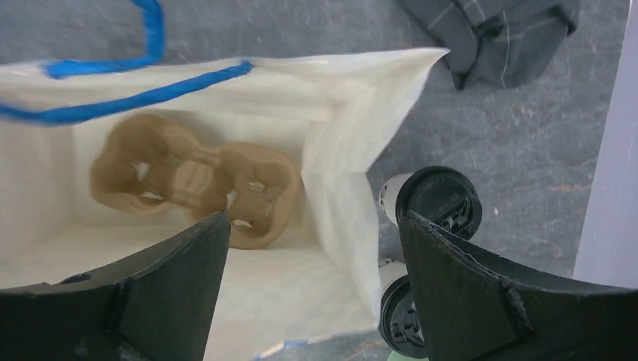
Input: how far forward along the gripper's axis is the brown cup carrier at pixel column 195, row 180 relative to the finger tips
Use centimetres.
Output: Around 14.5 centimetres forward.
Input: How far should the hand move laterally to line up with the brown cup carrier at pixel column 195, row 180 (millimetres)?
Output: My estimate is 132 millimetres to the left.
